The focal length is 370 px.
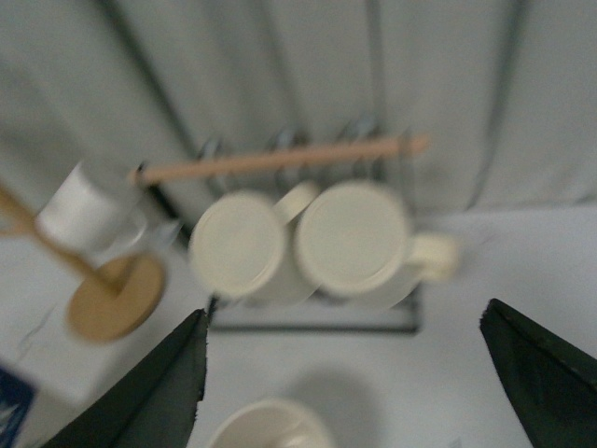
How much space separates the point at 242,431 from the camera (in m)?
0.25

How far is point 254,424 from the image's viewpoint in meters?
0.26

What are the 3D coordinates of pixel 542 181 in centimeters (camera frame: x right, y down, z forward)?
(23.9, -4.6, 36.1)

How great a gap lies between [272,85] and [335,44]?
59mm

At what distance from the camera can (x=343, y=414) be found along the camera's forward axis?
0.30 metres

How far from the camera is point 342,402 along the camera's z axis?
1.013 ft

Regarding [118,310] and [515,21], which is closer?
[515,21]

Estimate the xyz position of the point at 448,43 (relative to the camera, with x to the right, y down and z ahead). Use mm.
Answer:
(105, -130, 258)

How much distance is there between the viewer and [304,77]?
28.5 cm

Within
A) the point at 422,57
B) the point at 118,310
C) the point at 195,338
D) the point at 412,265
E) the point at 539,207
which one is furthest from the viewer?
the point at 118,310

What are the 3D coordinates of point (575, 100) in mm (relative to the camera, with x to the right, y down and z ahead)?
(225, -104, 299)

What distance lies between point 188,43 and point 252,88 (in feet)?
0.19

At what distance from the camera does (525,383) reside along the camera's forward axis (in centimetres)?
8.4

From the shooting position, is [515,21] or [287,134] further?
[287,134]

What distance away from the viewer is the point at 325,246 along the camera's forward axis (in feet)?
0.81

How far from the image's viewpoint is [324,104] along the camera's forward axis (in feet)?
0.99

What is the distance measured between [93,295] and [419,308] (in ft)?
1.23

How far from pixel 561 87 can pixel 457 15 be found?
0.384 feet

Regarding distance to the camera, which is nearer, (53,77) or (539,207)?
(53,77)

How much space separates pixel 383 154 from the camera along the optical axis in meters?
0.24

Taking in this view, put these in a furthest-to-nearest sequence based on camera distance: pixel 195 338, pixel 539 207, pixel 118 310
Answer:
pixel 118 310 → pixel 539 207 → pixel 195 338

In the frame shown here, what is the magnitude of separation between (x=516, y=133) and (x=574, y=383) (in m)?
0.32

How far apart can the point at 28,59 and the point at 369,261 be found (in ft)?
1.03
